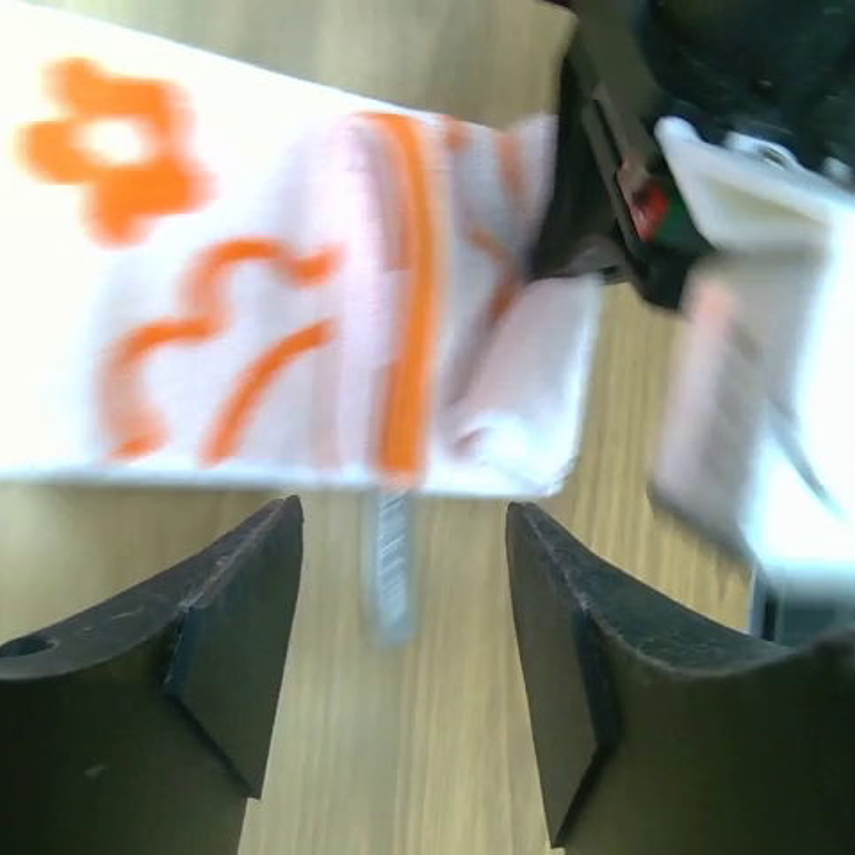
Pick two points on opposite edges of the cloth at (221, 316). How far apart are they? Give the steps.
Physical size ≈ 13.1 cm
Edges: (217, 483), (229, 61)
Apparent size = √((229 − 217)² + (483 − 61)²) = 422 px
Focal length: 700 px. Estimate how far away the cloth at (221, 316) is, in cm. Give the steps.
Distance = focal length × physical size ÷ apparent size = 700 × 13.1 ÷ 422 = 21.7 cm
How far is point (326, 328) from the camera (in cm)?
22.8
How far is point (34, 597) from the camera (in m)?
0.199
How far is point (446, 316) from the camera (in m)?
0.231
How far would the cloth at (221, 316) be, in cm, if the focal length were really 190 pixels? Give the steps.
Distance = focal length × physical size ÷ apparent size = 190 × 13.1 ÷ 422 = 5.9 cm
